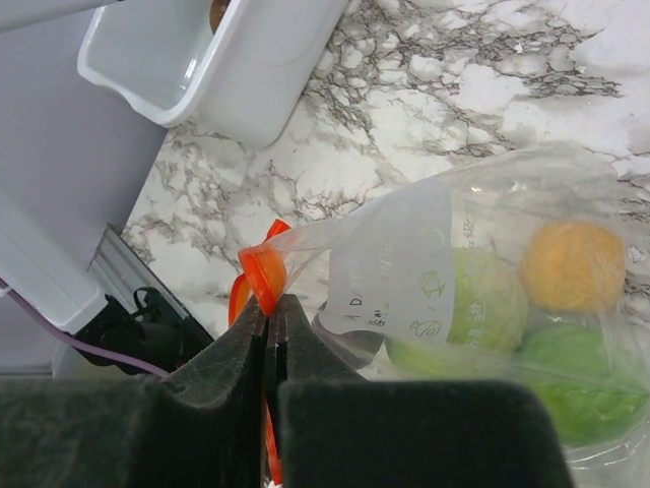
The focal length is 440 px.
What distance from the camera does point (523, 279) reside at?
288 millimetres

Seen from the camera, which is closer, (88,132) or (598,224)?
(598,224)

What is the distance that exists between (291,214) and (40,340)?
21.64 inches

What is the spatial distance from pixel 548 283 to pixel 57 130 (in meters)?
0.644

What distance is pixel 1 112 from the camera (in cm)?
55.0

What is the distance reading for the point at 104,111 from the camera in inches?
25.14

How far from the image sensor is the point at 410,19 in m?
0.450

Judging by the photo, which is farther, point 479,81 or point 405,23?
point 405,23

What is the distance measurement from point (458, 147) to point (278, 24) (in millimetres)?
214

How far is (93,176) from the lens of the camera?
0.671 m

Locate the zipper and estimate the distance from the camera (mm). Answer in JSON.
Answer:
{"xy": [262, 275], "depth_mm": 122}

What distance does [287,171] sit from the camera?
506 mm

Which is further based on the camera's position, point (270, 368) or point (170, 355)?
point (170, 355)

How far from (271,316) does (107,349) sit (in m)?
0.396

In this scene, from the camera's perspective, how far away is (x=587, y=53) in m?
0.348

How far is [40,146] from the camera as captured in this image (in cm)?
60.0

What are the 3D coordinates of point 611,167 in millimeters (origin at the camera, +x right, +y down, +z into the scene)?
(202, -54, 323)

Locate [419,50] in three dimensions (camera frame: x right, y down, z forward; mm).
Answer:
(92, -189, 436)
